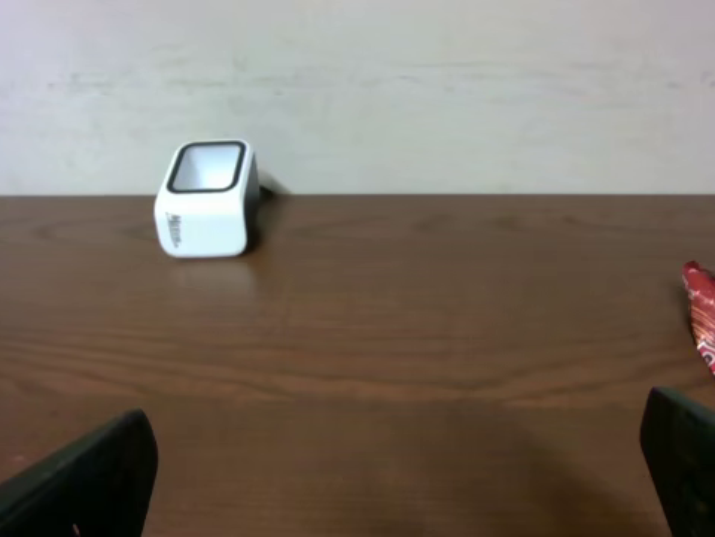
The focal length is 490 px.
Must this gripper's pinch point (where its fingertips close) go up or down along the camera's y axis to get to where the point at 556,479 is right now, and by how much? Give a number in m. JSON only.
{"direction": "down", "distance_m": 0.084}

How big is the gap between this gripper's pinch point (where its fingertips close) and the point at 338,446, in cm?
21.2

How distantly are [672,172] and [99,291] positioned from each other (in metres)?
0.638

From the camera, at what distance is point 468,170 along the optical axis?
22.91 inches

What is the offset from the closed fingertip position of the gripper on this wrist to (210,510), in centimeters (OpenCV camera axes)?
(-8.4, 9.6, 16.9)

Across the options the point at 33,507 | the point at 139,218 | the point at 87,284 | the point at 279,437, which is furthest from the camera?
the point at 139,218

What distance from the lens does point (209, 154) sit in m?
0.514

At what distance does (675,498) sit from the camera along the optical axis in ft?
0.271

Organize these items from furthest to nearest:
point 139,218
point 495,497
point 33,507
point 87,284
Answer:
point 139,218 > point 87,284 > point 495,497 > point 33,507

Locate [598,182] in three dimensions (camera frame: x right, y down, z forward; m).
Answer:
(0.295, -0.105, 0.572)

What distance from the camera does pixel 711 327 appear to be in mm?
339

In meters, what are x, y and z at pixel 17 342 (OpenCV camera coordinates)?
(-0.270, 0.059, 0.398)

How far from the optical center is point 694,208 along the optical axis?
537mm

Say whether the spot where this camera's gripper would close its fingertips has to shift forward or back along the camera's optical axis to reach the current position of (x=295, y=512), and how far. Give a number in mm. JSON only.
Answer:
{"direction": "forward", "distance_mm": 165}

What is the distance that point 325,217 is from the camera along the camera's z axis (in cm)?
56.5

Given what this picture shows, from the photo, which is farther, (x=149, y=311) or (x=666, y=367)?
(x=149, y=311)

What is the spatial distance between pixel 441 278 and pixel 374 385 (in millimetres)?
147

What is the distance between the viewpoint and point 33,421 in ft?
1.069

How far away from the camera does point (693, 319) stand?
1.154 ft

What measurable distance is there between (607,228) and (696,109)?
0.577 ft

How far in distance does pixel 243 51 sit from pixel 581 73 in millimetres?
372

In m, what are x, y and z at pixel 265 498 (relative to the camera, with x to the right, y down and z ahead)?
(-0.050, 0.126, 0.267)

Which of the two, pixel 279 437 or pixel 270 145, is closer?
pixel 279 437

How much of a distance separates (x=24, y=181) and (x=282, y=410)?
0.559 metres

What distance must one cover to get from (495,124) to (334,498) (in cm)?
44.2

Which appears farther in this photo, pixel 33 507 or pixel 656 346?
pixel 656 346

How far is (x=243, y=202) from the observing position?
1.544 ft
